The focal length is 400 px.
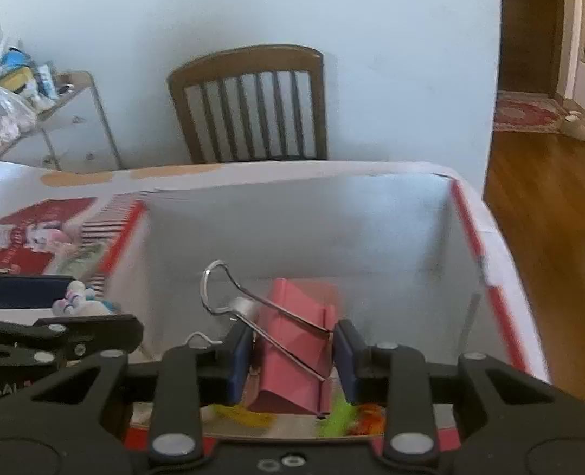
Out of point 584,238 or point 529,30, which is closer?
point 584,238

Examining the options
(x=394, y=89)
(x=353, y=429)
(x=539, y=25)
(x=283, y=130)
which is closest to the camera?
(x=353, y=429)

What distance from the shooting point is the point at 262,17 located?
101.3 centimetres

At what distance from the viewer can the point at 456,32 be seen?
97.0 centimetres

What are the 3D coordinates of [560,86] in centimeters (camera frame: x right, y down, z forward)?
(193.2, -108.4, 228.8)

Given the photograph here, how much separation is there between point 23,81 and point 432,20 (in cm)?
121.6

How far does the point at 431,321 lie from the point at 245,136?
1028 millimetres

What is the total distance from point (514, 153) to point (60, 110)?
2.114m

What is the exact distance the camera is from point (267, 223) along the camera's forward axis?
14.13 inches

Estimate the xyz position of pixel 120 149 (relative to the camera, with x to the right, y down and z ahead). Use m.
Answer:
(-0.624, -0.319, 1.343)

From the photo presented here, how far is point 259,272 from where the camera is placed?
39.4 centimetres

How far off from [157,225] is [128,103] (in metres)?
1.056

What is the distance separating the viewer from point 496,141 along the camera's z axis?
6.696 feet

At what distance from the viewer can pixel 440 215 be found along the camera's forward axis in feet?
1.105

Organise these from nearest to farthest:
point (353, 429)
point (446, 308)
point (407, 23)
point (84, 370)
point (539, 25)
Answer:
point (84, 370), point (353, 429), point (446, 308), point (407, 23), point (539, 25)

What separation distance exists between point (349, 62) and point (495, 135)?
4.727ft

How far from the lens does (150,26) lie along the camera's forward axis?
3.439 feet

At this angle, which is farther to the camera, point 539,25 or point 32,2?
point 539,25

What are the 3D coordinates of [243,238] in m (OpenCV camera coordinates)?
(-0.045, 0.001, 0.371)

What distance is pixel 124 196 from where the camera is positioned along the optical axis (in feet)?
1.857

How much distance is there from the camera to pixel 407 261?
0.373 meters

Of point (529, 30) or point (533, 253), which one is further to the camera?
point (529, 30)

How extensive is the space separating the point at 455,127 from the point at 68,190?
1.089 m
